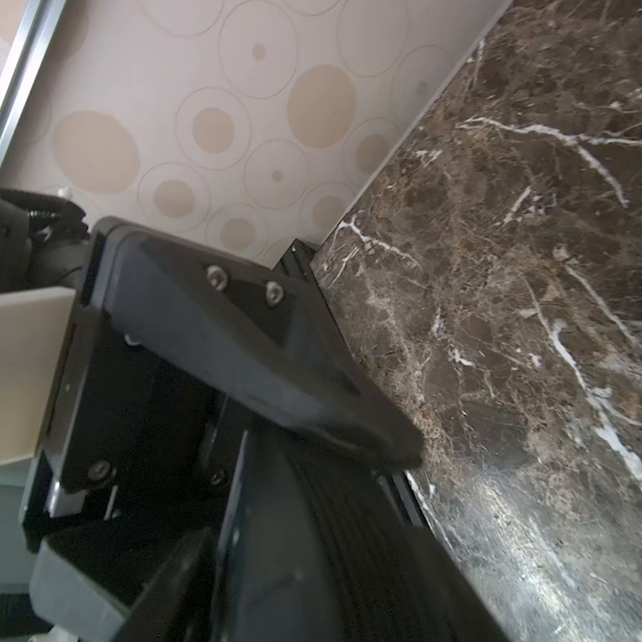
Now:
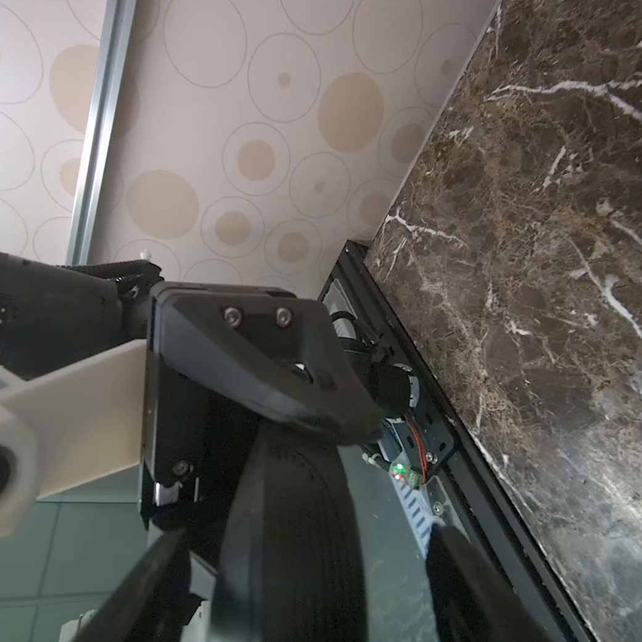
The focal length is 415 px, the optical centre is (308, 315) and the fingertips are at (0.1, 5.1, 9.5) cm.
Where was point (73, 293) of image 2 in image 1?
out of view
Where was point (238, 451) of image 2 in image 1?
[176, 463]
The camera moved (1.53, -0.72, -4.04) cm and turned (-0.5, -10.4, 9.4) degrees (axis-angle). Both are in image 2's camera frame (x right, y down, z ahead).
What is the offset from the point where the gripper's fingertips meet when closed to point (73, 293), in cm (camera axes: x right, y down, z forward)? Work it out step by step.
Same point in image 1: out of view, so can't triangulate
Depth ≈ 20.6 cm
Right of the camera = (x − centre x) × depth / focal length = (73 − 308) × 20.6 / 415 = -11.7 cm
Down from the camera = (y − centre y) × depth / focal length = (293 − 315) × 20.6 / 415 = -1.1 cm
From the fingertips = (right, down, depth) − fingertips = (-11.7, -1.1, 20.6) − (0.1, 5.1, 9.5) = (-11.8, -6.2, 11.1) cm
Between the fingers? no
